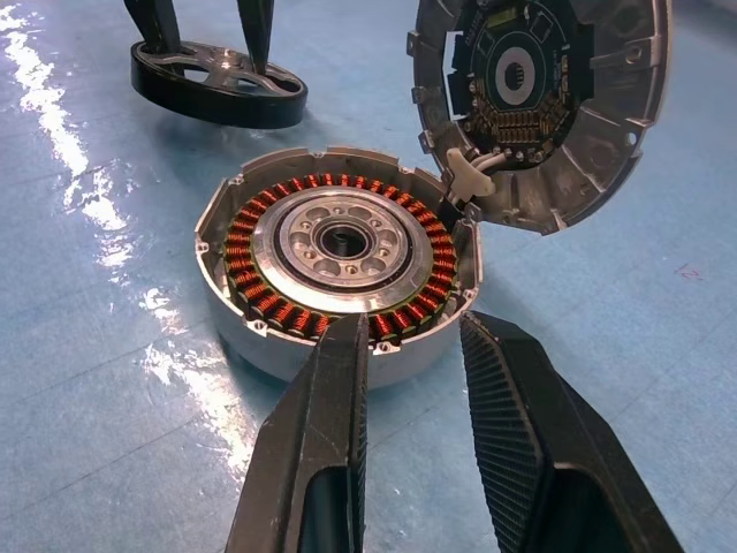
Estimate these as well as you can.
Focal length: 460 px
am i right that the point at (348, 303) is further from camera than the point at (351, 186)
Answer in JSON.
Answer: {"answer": false}
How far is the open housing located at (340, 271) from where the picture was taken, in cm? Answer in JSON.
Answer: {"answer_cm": 14.9}
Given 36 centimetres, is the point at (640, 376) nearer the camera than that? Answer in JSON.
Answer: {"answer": true}
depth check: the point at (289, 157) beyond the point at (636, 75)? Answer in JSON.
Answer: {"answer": true}
